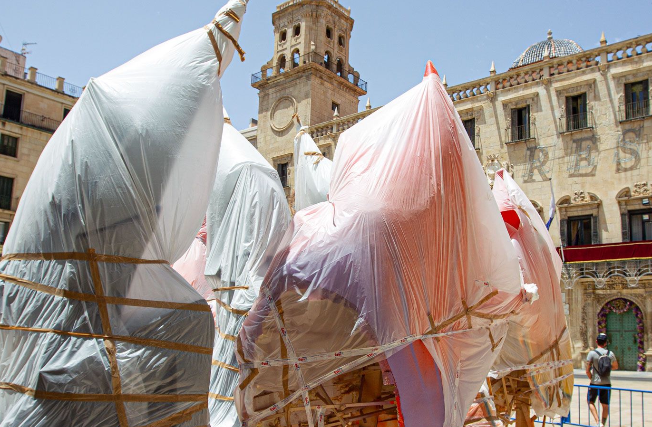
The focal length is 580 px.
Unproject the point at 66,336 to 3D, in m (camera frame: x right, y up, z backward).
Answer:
(-1.57, -0.74, -3.47)

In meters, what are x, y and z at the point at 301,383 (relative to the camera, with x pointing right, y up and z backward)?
(-0.18, -1.23, -4.10)

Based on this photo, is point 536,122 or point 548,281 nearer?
point 548,281

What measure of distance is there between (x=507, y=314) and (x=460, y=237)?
104 centimetres

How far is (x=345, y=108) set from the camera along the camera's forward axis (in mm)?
35792

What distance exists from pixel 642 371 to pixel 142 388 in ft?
72.7

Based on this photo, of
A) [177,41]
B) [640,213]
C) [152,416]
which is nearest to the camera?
[152,416]

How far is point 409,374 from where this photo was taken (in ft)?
13.0

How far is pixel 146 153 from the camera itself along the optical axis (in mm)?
3846

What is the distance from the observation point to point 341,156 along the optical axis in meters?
4.98

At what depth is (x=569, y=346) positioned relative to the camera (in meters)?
7.29

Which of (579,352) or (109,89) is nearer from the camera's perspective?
(109,89)

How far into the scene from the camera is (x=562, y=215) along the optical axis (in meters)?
24.2

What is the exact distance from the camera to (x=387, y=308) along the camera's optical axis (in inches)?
154

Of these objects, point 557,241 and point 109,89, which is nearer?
point 109,89

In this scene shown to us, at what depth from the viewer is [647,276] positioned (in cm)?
2130

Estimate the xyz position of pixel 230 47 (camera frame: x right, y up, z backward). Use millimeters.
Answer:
(-735, 1275, -4527)

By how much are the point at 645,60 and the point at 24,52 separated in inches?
1344

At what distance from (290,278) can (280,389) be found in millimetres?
977

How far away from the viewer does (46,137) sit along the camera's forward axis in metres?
32.8

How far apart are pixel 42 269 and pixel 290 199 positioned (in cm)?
2843

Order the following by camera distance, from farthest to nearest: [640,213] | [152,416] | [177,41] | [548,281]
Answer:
[640,213]
[548,281]
[177,41]
[152,416]

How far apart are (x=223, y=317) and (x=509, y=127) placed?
73.1 feet
